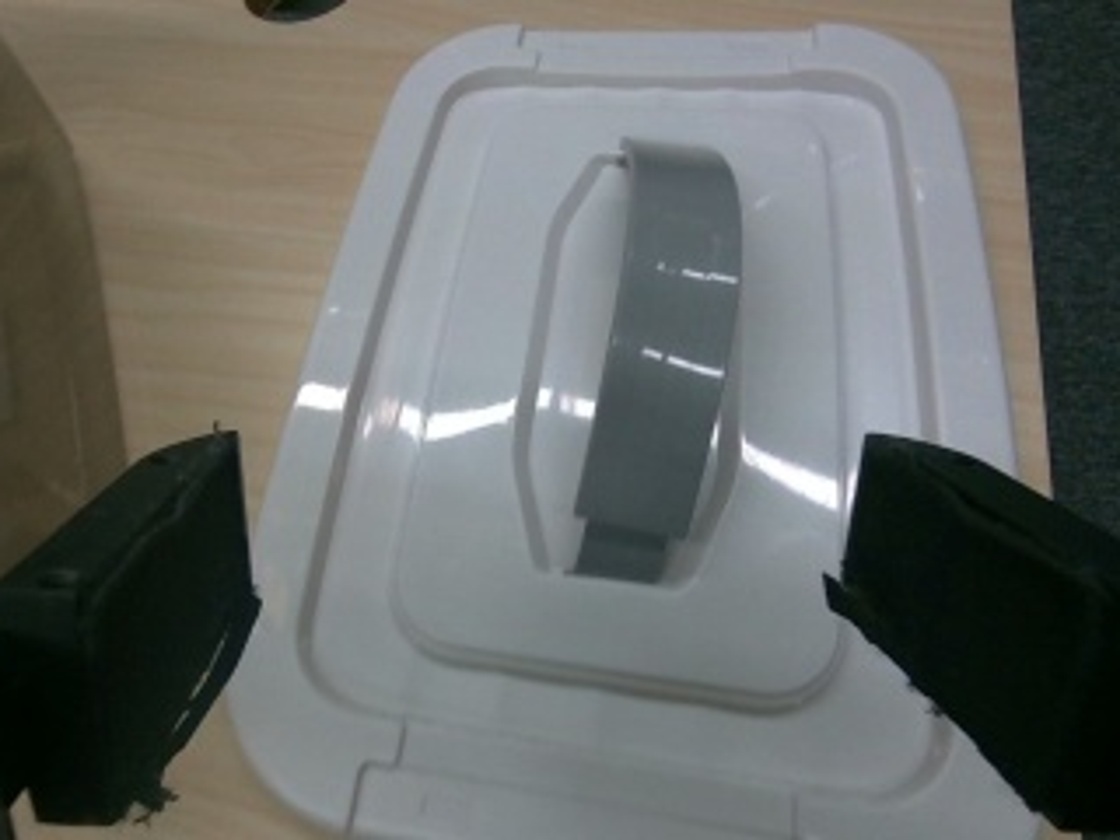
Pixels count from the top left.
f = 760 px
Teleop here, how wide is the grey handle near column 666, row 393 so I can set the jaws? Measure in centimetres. about 2.5 cm
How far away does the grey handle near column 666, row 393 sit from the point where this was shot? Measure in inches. about 6.1 in
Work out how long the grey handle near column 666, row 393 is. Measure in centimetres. about 10.3 cm
